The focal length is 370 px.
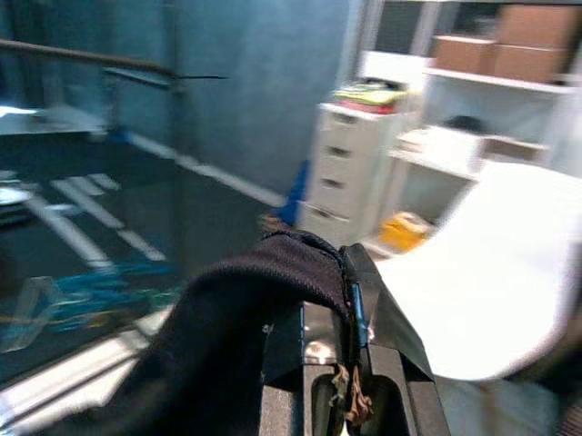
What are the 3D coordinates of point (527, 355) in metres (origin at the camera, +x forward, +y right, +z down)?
(0.677, 0.436, 0.261)

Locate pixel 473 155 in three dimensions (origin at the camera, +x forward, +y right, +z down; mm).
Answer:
(1225, 607, -196)

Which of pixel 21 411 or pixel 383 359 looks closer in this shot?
pixel 383 359

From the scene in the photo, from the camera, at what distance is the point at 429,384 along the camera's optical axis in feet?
0.216

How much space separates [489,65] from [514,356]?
3.193ft

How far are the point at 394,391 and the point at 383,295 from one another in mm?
19

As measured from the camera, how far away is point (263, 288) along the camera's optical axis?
8.7 centimetres

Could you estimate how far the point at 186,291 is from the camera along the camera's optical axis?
104mm

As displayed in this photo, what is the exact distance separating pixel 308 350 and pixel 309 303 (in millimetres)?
11

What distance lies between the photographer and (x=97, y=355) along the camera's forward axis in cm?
103.1

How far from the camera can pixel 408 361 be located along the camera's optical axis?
0.067m

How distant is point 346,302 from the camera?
2.96 inches

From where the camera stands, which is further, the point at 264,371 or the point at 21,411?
the point at 21,411

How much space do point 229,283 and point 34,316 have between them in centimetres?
129.1

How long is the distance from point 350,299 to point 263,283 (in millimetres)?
22

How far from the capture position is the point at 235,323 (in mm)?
94

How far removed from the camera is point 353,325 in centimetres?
7.1

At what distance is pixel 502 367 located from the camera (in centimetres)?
65.2

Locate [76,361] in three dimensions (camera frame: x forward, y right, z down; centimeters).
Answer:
(100.6, -58.8, 40.5)

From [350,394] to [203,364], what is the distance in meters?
0.052
